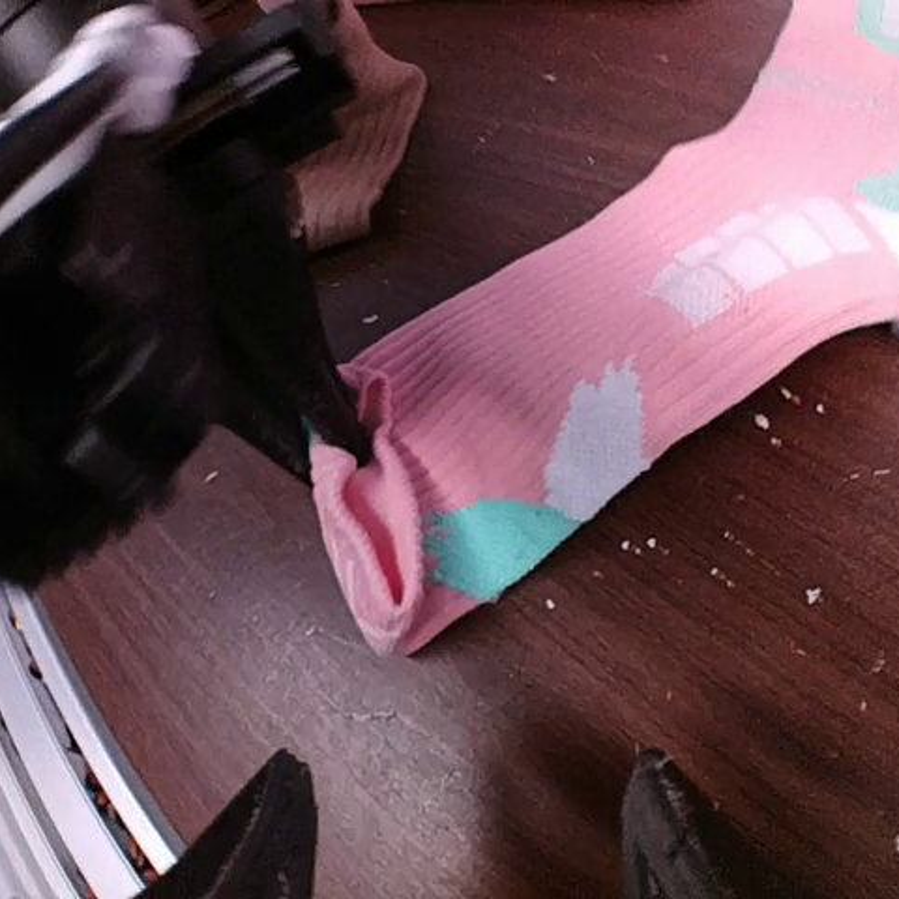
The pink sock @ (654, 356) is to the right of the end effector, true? Yes.
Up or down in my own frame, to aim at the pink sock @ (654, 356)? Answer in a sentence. Move the hand up.
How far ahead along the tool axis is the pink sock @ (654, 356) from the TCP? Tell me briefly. Approximately 7.4cm.
